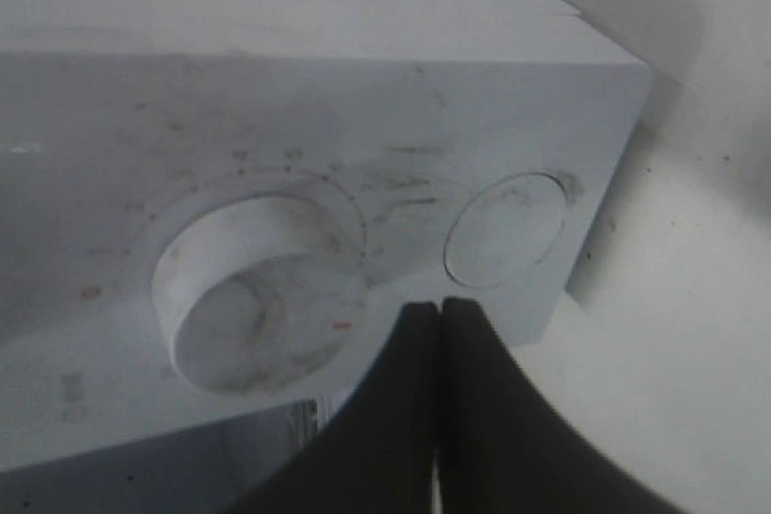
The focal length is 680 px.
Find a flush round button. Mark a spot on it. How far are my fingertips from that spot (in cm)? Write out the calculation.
Where the fingertips would meet: at (436, 351), depth ≈ 12.0 cm
Flush round button: at (507, 231), depth ≈ 16.6 cm
Forward = object depth − fingertip depth = 16.6 − 12.0 = 4.6 cm
Right of the fingertips ≈ 1.7 cm
Down from the fingertips ≈ -1.7 cm
Straight-line distance = √(forward² + right² + down²) = √(4.6² + 1.7² + (-1.7)²) = 5.2 cm
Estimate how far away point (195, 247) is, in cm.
11.9
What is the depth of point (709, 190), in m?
0.170
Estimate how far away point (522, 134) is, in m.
0.150
